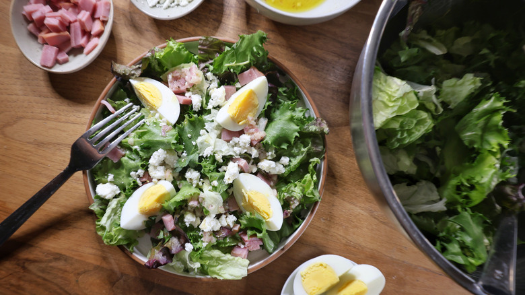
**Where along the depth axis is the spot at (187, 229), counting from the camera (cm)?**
33.5 cm.

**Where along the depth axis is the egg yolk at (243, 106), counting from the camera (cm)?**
32.5 cm.

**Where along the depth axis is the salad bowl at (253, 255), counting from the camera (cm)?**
34.2 cm.

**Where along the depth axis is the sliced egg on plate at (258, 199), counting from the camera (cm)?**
32.6 cm.

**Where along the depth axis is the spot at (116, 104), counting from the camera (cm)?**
33.9 cm.

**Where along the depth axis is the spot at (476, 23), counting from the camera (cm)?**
29.1 cm.

